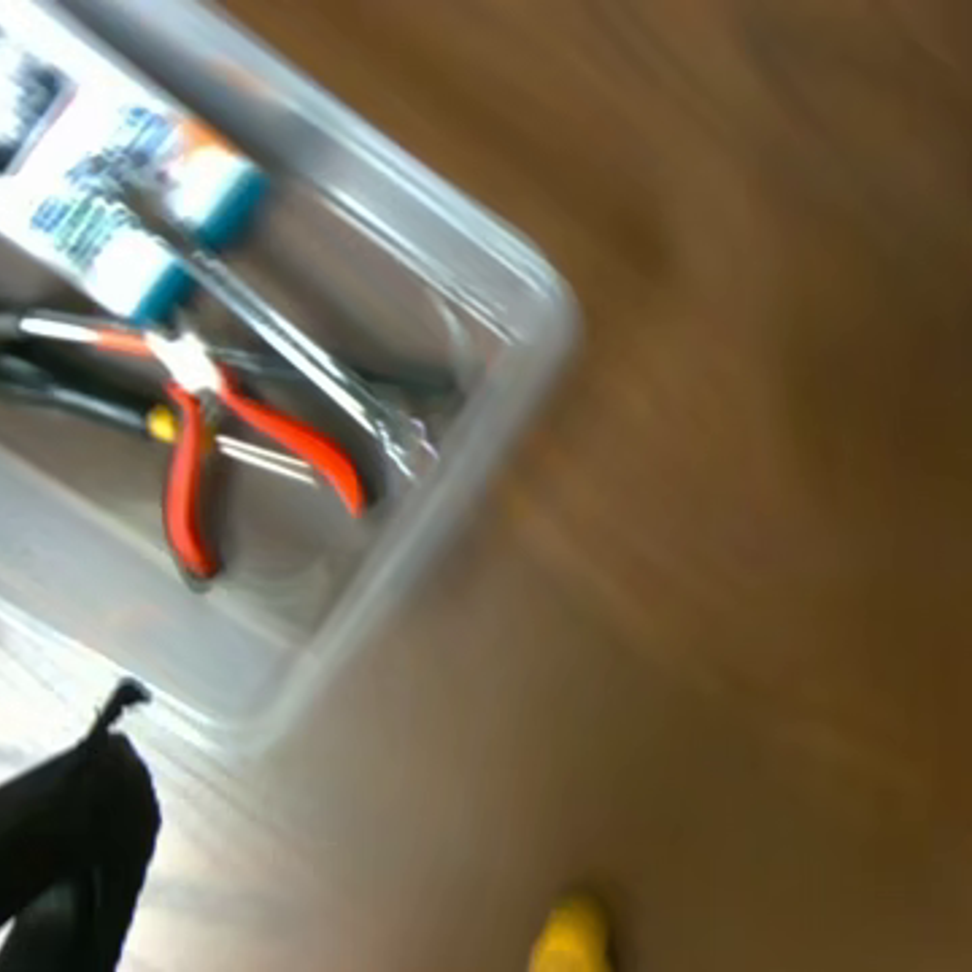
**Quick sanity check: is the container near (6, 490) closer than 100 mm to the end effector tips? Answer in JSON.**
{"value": false}

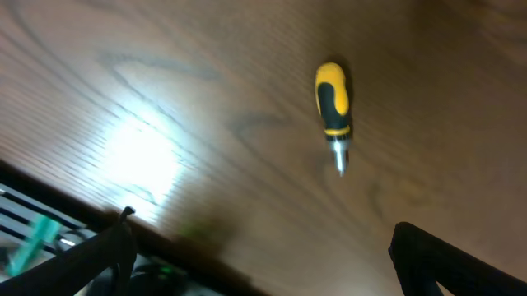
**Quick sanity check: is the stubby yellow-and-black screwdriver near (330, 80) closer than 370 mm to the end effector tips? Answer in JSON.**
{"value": true}

